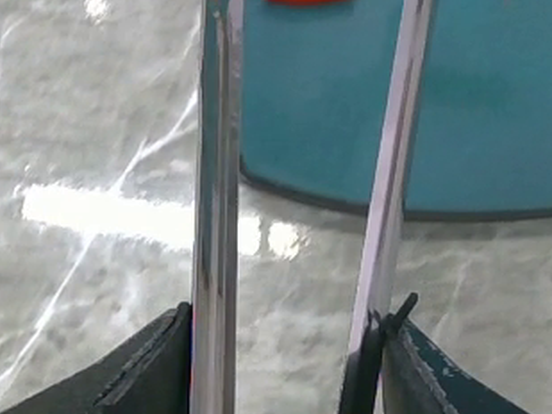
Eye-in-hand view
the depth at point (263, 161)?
24.8 cm.
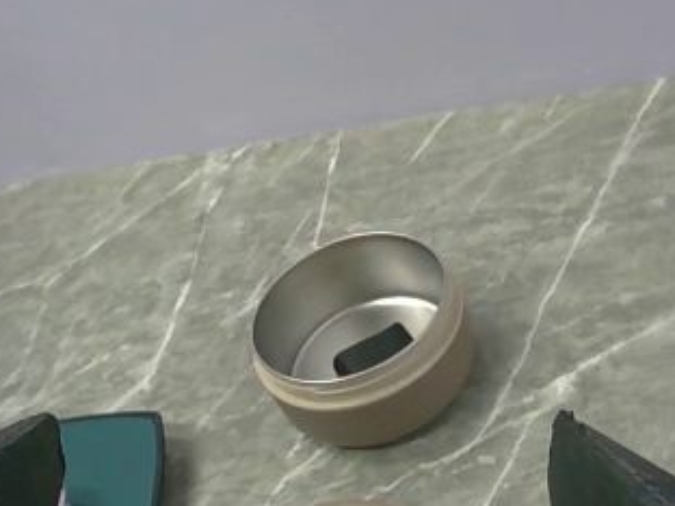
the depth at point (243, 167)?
70.7 cm.
